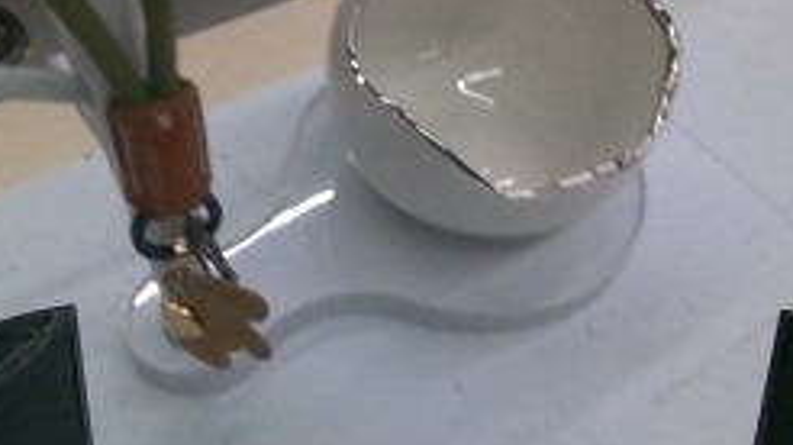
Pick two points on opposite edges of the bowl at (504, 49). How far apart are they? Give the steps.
Physical size ≈ 13.1 cm
Opposite edges: (330, 75), (675, 75)
Size in the image = 675 - 330 = 345 px
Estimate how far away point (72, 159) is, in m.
0.355
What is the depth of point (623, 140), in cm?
27.6
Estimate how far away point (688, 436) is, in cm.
27.6
